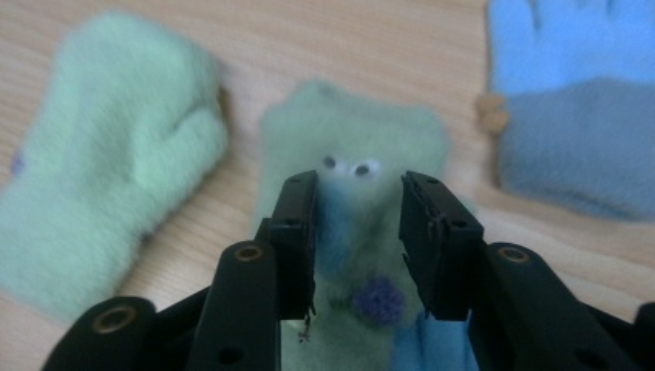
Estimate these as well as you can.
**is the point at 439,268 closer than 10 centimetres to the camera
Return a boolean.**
true

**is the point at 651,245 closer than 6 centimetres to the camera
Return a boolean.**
false

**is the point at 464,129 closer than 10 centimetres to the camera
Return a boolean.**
false

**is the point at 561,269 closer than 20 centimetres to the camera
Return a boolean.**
true

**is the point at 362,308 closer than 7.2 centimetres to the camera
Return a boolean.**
false

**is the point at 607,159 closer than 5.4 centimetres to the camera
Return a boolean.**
false

